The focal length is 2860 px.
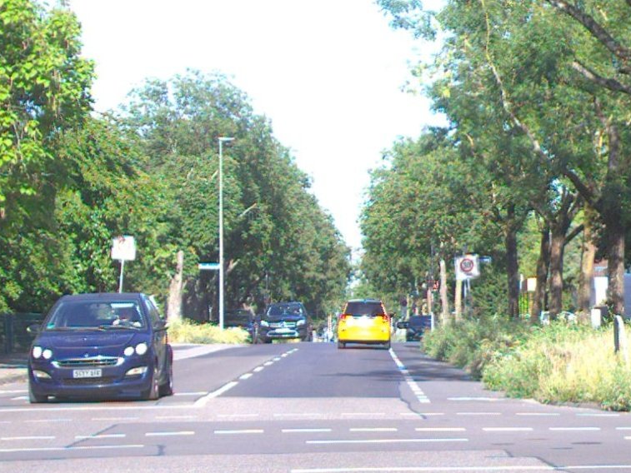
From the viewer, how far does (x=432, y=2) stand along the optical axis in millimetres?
56919

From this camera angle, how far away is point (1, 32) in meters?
57.5

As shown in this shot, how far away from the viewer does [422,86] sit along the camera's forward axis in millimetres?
74714

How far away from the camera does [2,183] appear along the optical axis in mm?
53586

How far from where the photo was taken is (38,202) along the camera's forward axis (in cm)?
5832

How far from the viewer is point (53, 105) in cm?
5515

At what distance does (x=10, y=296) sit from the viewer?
258ft

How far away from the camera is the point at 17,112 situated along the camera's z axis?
2095 inches

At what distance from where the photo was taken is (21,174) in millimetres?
54454
